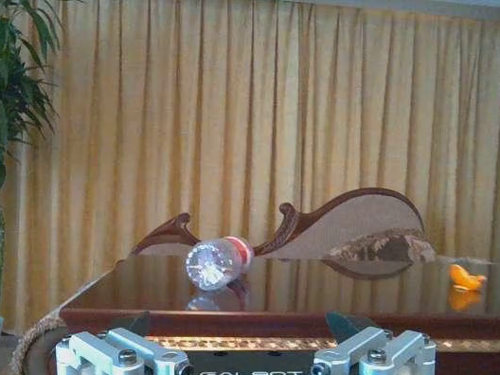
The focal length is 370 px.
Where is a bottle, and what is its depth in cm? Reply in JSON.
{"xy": [217, 262], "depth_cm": 47.2}
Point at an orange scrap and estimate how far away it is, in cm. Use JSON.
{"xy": [465, 276], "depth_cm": 55.1}
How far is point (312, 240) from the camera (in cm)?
200.5
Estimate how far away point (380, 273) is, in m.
0.671
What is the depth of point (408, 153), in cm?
264.3
